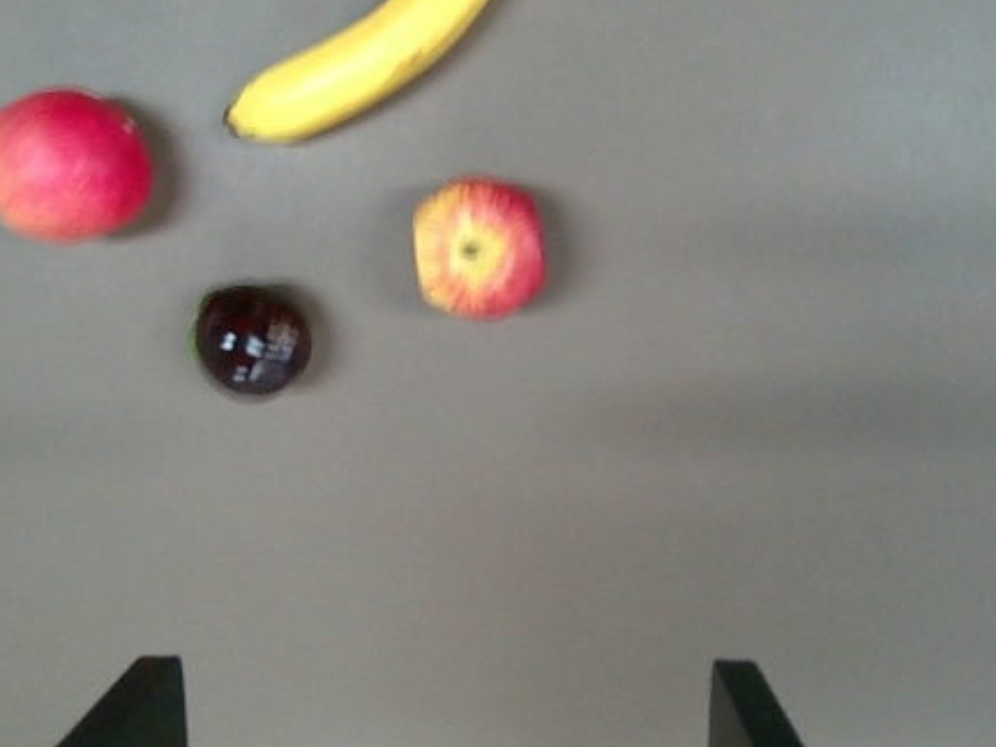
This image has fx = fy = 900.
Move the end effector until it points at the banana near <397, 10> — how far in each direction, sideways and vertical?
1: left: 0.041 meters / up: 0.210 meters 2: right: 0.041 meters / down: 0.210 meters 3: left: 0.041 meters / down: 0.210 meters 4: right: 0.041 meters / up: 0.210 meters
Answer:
1
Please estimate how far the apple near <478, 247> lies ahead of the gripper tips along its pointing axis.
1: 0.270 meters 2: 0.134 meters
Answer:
1
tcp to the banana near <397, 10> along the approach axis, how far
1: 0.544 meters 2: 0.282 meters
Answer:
2
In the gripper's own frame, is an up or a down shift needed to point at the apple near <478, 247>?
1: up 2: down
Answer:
1
